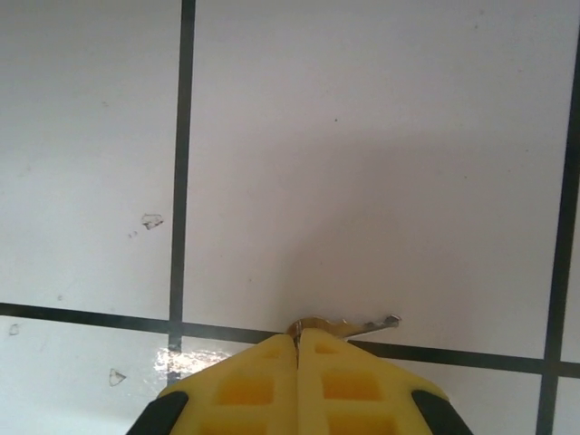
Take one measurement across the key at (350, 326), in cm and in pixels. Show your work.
Actual span ≈ 2.9 cm
Edges: (287, 329), (398, 325)
Span in the image = sqrt((398 - 287)^2 + (329 - 325)^2) = 111 px
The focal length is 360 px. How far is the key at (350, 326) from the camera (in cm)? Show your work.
Depth = focal length * actual span / span in the image = 360 * 2.9 / 111 = 9.4 cm
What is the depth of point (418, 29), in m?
0.09
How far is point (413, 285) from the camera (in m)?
0.09
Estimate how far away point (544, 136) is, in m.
0.09
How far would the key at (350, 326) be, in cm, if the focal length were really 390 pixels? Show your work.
Depth = focal length * actual span / span in the image = 390 * 2.9 / 111 = 10.2 cm
